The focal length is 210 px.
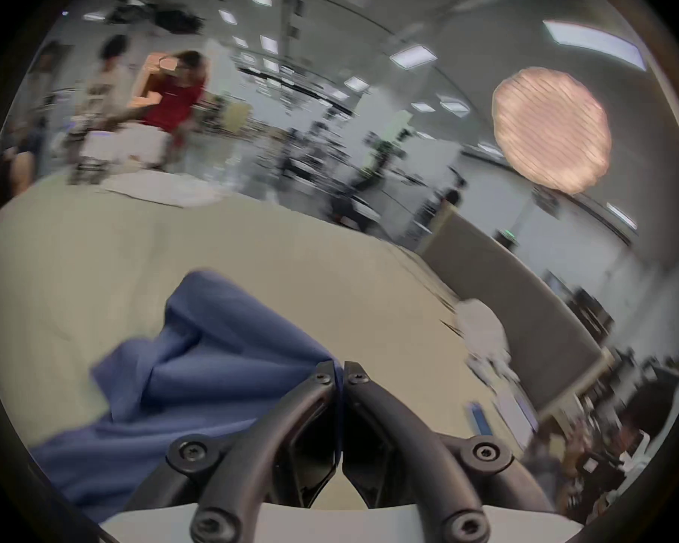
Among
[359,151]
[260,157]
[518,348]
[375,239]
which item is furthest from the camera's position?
[359,151]

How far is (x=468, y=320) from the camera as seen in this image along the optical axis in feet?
2.267

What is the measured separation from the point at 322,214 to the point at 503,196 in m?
5.240

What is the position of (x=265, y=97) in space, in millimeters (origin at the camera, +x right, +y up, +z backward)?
(-2274, 5314, -4813)

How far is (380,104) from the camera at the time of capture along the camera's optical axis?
458.9 centimetres

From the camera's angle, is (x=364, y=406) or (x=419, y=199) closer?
(x=364, y=406)

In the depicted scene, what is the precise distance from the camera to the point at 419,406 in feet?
1.125

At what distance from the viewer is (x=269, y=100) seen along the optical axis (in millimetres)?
4922

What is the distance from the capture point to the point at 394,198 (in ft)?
10.861

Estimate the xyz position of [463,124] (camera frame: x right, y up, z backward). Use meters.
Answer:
(4.260, 5.065, -5.345)

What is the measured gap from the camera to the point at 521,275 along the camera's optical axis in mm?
689

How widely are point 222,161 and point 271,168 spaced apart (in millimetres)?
1061

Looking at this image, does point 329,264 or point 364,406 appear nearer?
point 364,406

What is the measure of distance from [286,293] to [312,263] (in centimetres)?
18.1

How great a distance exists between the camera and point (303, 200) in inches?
115.77

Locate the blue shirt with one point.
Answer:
(212, 364)

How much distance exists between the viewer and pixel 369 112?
4.687 metres

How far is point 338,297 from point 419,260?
0.789m
